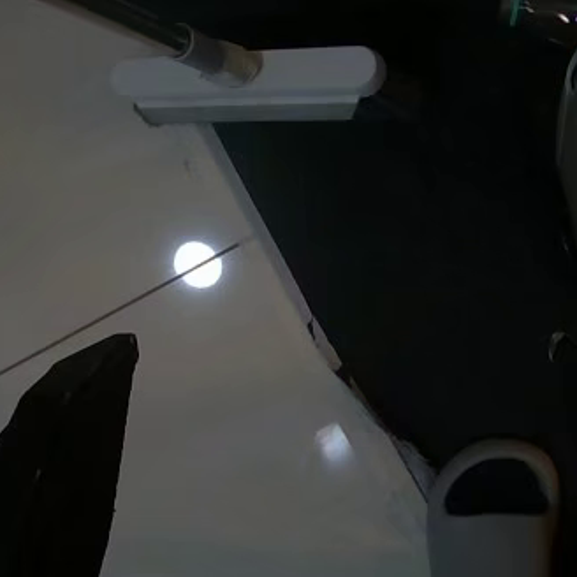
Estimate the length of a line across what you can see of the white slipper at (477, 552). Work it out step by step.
Real size ≈ 9.9 cm
Endpoints: (430, 552), (551, 552)
Size in pixels = 551 - 430 = 121 px
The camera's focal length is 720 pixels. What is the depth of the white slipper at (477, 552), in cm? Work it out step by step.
Depth = focal length × real size / size in pixels = 720 × 9.9 / 121 = 58.9 cm
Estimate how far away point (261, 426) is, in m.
0.660
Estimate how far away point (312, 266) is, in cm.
61.2
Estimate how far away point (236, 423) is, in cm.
66.5
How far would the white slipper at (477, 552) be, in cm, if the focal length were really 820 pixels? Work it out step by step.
Depth = focal length × real size / size in pixels = 820 × 9.9 / 121 = 67.1 cm
